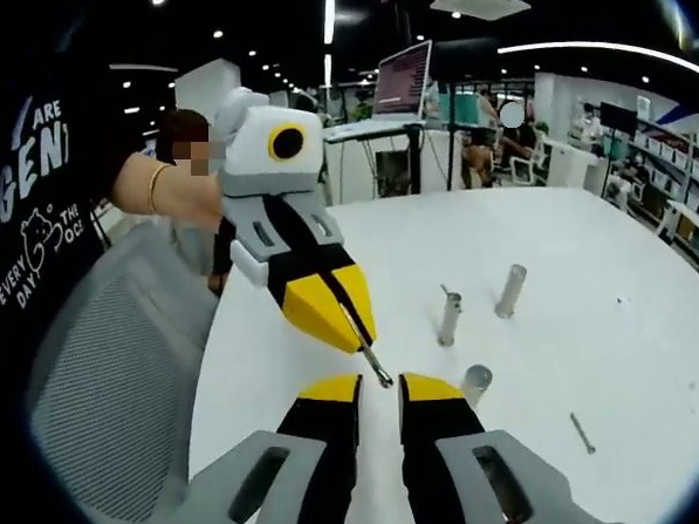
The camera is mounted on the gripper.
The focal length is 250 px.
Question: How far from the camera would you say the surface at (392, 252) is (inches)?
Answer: The surface at (392, 252) sits about 15.2 inches away.

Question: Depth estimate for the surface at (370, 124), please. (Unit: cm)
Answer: The camera is 63.3 centimeters from the surface at (370, 124).

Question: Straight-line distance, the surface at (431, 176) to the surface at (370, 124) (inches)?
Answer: About 59.7 inches.

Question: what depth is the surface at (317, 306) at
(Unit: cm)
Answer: It's 12.1 centimeters away.

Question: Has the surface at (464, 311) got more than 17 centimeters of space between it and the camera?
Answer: yes

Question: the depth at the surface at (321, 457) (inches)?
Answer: 1.9 inches or so.

